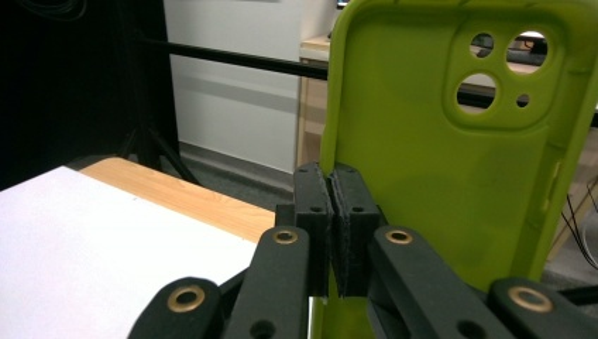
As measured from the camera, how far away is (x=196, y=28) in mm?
1471

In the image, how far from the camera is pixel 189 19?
4.789ft

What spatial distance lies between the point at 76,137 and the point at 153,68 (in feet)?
1.488

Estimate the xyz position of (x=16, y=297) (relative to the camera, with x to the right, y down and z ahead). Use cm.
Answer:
(-31.0, 14.1, 33.5)

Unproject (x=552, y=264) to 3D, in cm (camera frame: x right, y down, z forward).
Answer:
(109.3, 41.3, 130.9)

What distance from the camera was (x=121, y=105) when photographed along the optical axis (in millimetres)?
1440

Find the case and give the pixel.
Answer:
(450, 175)

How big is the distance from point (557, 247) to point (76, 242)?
1656 millimetres

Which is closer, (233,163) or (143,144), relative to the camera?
(143,144)

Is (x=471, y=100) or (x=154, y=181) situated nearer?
(x=154, y=181)

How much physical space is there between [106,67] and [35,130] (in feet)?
1.239

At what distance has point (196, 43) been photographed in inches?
59.28

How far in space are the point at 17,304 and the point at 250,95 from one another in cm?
130.3

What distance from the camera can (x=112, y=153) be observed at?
58.71 inches

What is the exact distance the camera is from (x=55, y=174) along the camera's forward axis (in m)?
0.546

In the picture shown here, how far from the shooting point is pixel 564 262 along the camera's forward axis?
4.356 ft

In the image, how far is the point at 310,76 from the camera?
104.0 cm

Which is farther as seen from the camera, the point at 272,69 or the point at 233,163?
the point at 233,163
